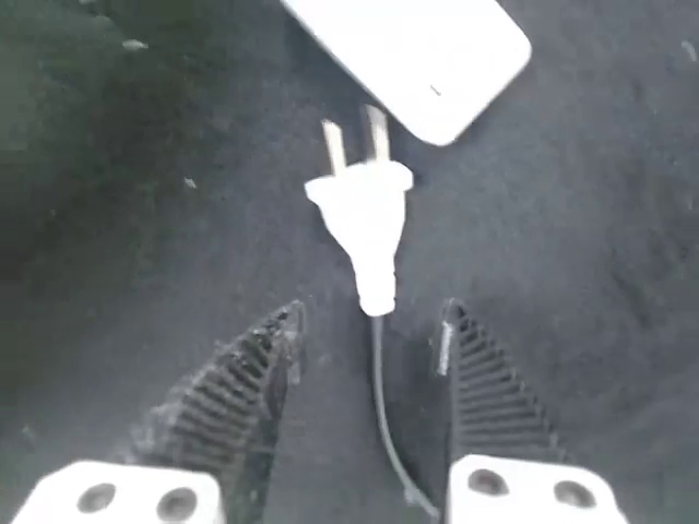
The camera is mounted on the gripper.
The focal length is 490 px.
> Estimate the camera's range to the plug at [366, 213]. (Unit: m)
0.128 meters
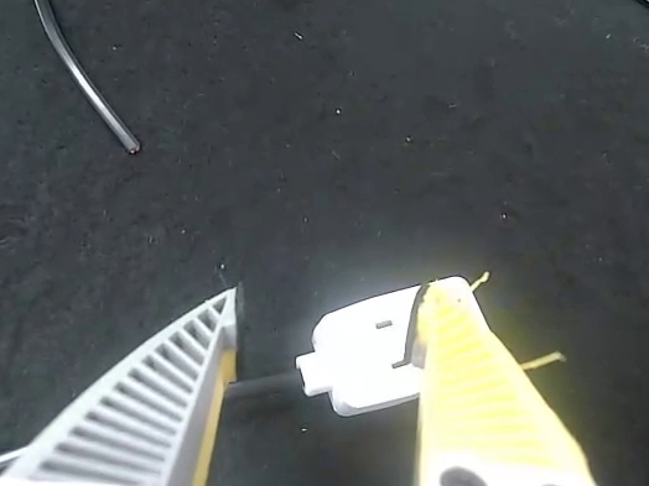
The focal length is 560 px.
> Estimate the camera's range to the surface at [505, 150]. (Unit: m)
0.218 meters
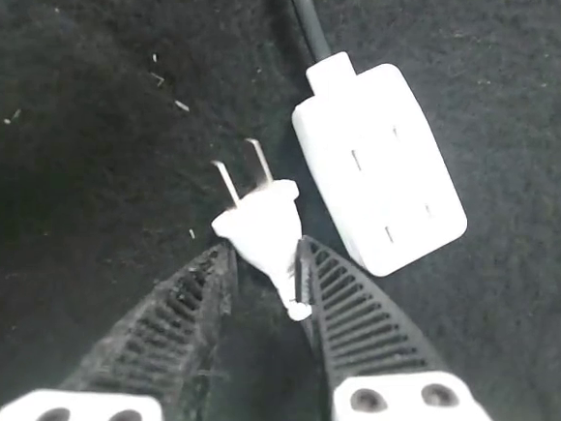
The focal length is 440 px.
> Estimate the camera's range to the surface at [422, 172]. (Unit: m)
0.109 meters
